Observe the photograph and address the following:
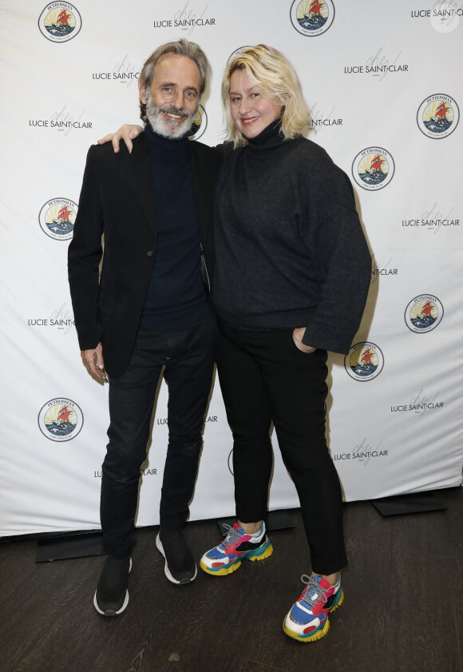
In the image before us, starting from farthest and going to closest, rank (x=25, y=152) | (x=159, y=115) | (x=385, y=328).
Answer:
1. (x=385, y=328)
2. (x=25, y=152)
3. (x=159, y=115)

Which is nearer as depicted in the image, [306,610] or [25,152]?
[306,610]

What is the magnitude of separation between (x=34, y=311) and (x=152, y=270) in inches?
28.1

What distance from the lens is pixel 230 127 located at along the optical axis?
1.88 meters

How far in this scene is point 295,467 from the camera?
5.93ft

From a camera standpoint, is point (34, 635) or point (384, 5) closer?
point (34, 635)

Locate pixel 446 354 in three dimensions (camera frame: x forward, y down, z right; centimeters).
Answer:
(256, 8, 96)

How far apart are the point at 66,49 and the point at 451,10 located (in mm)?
1483

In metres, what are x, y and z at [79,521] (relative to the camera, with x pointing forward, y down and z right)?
(2.40, 0.77, -0.63)

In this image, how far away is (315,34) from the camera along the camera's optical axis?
220 centimetres

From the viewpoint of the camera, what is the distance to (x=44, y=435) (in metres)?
2.32

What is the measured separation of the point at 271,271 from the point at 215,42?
1.02 meters

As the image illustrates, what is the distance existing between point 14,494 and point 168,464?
2.45ft

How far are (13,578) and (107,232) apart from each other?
1.29 meters

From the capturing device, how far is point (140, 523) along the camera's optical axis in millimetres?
2436

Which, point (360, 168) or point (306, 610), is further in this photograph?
point (360, 168)

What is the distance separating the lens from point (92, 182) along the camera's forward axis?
69.2 inches

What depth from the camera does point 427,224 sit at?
2418 mm

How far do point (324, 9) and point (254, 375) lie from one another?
1.43m

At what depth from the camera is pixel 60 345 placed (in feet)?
7.41

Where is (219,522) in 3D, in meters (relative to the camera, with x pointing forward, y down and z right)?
(2.46, 0.79, -0.05)

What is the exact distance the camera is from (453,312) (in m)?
2.53

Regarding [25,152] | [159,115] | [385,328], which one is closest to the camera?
[159,115]
